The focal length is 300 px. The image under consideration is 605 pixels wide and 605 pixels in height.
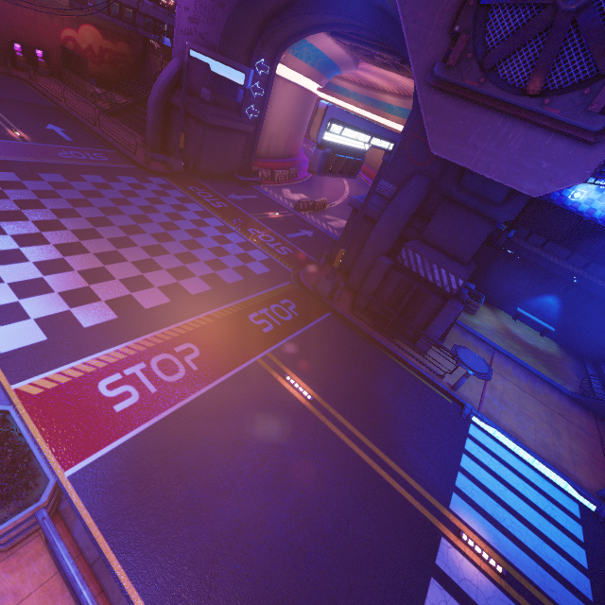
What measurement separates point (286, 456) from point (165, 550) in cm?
316

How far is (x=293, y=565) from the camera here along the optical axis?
611 cm

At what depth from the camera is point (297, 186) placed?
2989 cm

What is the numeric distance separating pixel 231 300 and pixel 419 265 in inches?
319

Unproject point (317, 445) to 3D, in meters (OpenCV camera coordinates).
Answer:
(0.41, 3.98, 8.40)

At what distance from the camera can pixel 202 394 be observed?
27.6 ft

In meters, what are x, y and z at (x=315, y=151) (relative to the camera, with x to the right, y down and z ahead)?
(0.34, -3.96, 7.95)

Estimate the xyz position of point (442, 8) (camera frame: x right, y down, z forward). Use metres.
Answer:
(3.79, -7.93, 8.17)

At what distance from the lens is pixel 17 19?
87.7 feet

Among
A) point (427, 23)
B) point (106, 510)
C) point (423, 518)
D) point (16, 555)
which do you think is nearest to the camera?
point (16, 555)

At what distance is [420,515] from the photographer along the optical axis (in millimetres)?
7844

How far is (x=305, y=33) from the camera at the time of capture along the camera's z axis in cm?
1994

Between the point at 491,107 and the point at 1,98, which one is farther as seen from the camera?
the point at 1,98

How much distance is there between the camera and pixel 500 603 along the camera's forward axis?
271 inches

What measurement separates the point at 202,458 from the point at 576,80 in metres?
12.2

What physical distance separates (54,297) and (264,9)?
20.2 metres

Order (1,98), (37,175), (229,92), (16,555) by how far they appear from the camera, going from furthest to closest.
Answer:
(1,98), (229,92), (37,175), (16,555)

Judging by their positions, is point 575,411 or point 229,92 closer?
point 575,411

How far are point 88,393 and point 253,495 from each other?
4.68 meters

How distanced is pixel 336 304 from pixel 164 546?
1058cm

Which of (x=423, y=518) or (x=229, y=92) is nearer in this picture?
(x=423, y=518)

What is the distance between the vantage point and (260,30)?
19422 millimetres

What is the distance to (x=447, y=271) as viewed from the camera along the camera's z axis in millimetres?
12500
